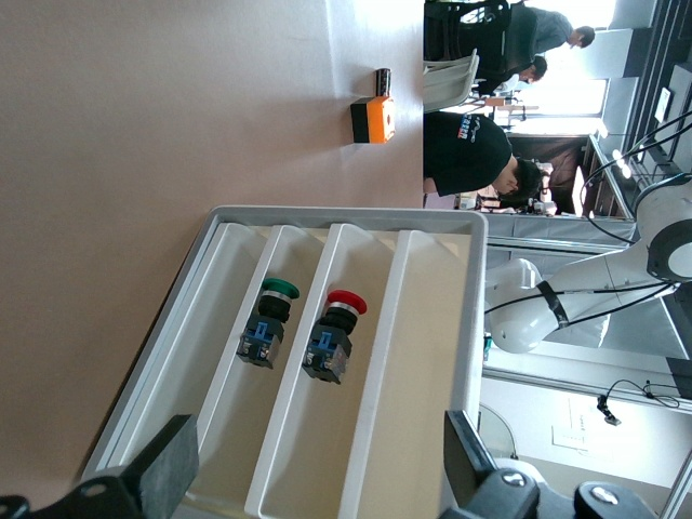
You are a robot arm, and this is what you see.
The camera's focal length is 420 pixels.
Q: Give the fingertip-relative position of the drawer at x=362, y=431, gripper frame. Use cm.
A: Right: 2.0cm, down: 7.2cm, forward: 13.4cm.
Q: The red-capped button at x=333, y=335 — how far ahead of the fingertips along the approach axis, in cm?
A: Approx. 19.8cm.
Q: is it lined up with the red-capped button at x=333, y=335 within 0.71cm or not
Yes or no?
A: No.
